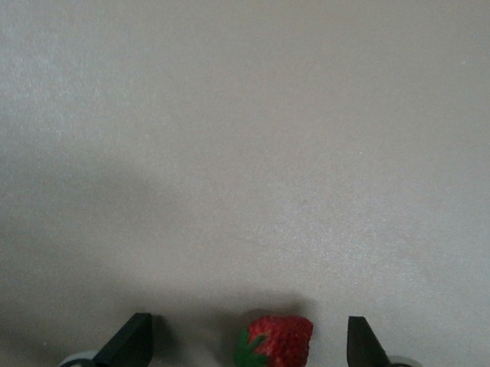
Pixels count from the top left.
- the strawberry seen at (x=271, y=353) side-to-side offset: 1.0 centimeters right
